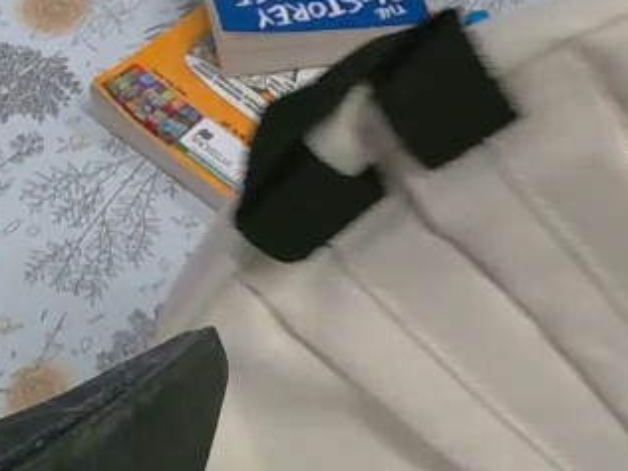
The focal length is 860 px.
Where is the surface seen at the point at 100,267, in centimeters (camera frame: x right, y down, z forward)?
(-11.4, 1.8, 49.8)

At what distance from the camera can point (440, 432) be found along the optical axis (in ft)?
0.77

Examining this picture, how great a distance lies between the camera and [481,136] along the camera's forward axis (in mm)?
188

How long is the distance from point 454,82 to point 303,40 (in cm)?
34.8

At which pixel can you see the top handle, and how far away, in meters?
(450, 98), 0.184 meters

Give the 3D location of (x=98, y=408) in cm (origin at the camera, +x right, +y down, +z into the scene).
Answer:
(-2.6, 2.1, 11.2)

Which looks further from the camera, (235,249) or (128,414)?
(235,249)

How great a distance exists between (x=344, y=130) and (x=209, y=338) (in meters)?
0.06

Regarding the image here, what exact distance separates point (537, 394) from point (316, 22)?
1.115 ft

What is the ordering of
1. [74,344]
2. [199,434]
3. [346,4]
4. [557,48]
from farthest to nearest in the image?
[346,4]
[74,344]
[557,48]
[199,434]

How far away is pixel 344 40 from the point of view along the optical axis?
0.53 m

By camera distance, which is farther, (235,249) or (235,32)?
(235,32)

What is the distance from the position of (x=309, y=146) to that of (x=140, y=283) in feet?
1.04

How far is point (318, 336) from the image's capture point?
223 millimetres

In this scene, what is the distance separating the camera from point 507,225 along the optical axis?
20.2 cm

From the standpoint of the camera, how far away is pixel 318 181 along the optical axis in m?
0.20

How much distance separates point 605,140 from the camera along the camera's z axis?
18.7 centimetres

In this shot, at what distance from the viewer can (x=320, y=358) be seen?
228 mm
